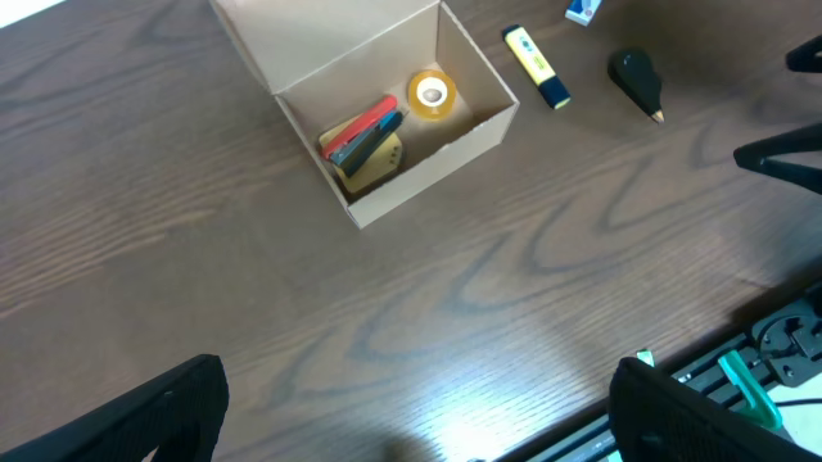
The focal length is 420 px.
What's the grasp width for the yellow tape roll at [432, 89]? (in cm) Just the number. 5
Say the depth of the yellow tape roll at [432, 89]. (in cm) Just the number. 49
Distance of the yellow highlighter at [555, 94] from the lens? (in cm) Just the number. 48
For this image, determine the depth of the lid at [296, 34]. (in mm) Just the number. 415
